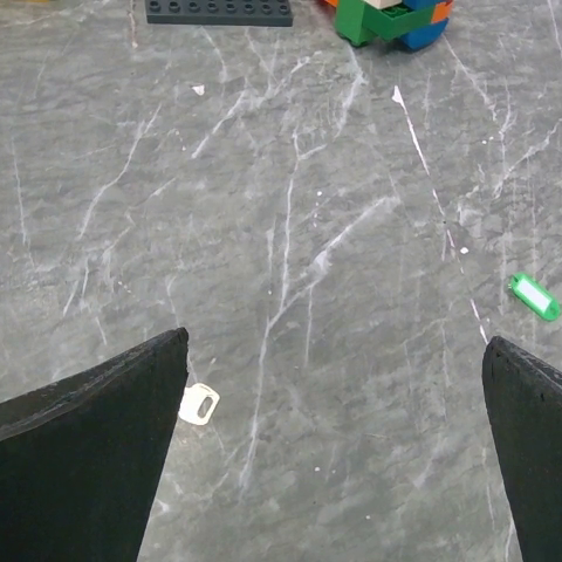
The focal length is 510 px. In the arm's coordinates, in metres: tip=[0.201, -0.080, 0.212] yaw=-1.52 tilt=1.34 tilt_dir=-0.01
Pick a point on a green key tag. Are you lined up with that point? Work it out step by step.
Green key tag: pixel (526, 289)
Going straight down, the gripper lands at: (268, 441)
Offset right in the picture ≈ 0.198 m
Offset up in the picture ≈ 0.128 m
Picture right, in the arm's axes = (cos(yaw), sin(yaw)) = (cos(-1.52), sin(-1.52)) = (0.051, -0.999)
Picture up, in the arm's axes = (-sin(yaw), cos(yaw)) = (0.999, 0.051)
Move = offset right × picture right + offset up × picture up = 0.198 × (0.051, -0.999) + 0.128 × (0.999, 0.051) = (0.138, -0.191) m
New position = tip + move = (0.201, -0.080) + (0.138, -0.191) = (0.339, -0.271) m
Length of the move = √(0.138² + (-0.191)²) = 0.236 m
Lined up (within 0.02 m)? 0.236 ≥ 0.02, so no
